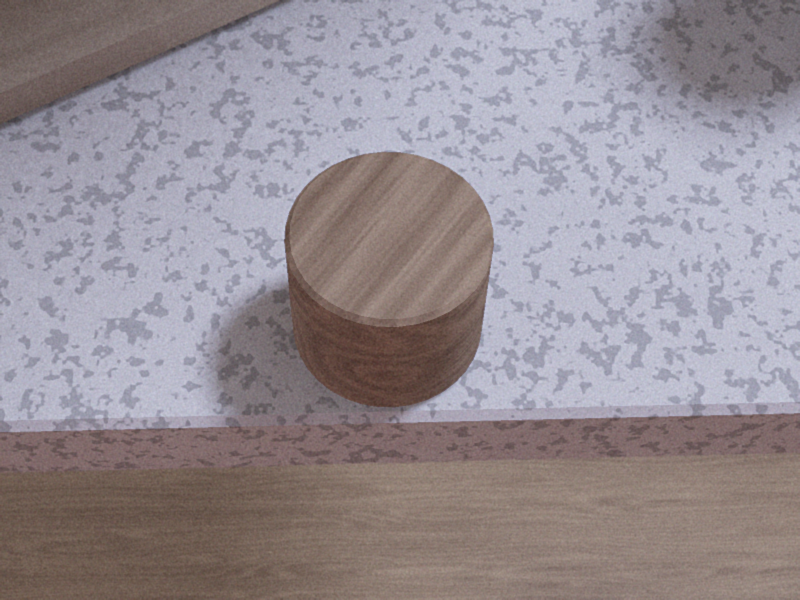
Input: how much deeper in the frame is the surface at (769, 495) than the cylinder at (388, 277)
a. 2387 millimetres
b. 1568 millimetres
c. 1030 millimetres
d. 3632 millimetres
Output: c.
Input: how much deeper in the frame is the surface at (242, 15) than the surface at (318, 303)
a. 52 millimetres
b. 88 millimetres
Output: b.
Input: what is distance between the surface at (321, 118) and the cylinder at (388, 277)
a. 86 millimetres
b. 410 millimetres
c. 894 millimetres
d. 188 millimetres
Output: a.
Input: the depth at the surface at (79, 51)?
a. 351 millimetres
b. 162 millimetres
Output: a.
Input: Find the depth of the surface at (706, 128).
a. 132 millimetres
b. 218 millimetres
c. 359 millimetres
Output: c.
Input: Judging from the image, how far is the surface at (769, 495) from the surface at (706, 128)?
a. 1025 millimetres
b. 1469 millimetres
Output: a.
